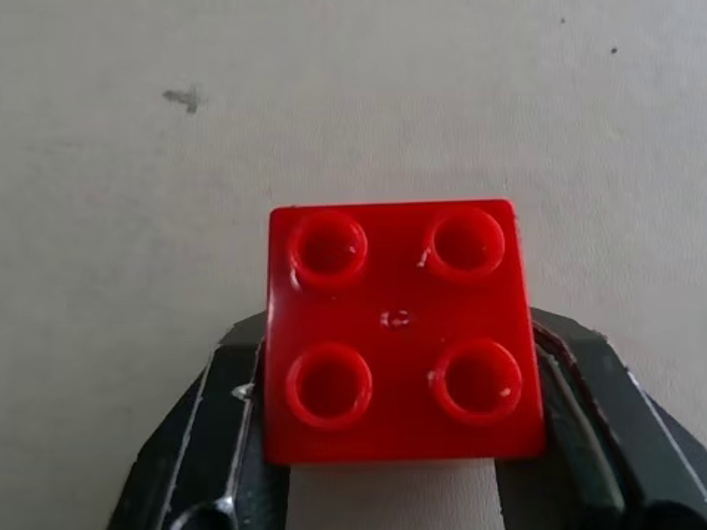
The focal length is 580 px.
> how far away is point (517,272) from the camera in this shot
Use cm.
7.2 centimetres.
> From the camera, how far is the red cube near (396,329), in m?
0.070 metres.
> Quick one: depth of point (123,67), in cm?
12.4 centimetres.
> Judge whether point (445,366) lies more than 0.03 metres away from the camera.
Yes.
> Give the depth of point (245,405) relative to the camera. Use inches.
2.7 inches.
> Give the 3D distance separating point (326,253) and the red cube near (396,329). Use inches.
0.5 inches.
